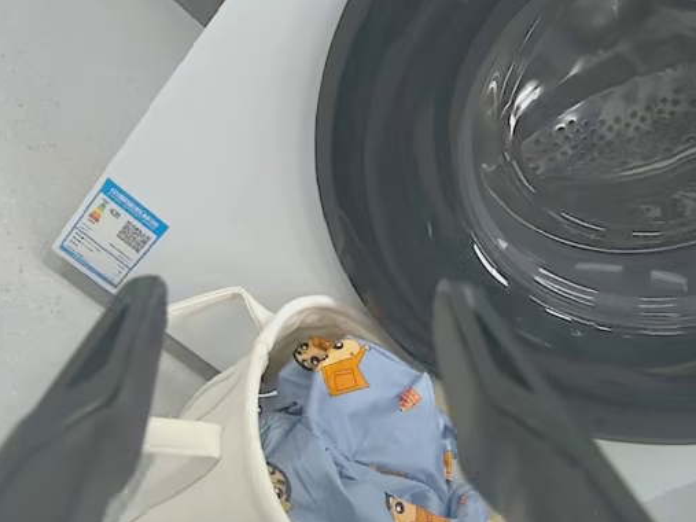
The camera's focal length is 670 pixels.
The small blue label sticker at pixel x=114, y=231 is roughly 6.5 cm across.
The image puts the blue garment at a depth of 46.9 cm.
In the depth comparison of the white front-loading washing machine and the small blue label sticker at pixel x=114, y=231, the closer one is the white front-loading washing machine.
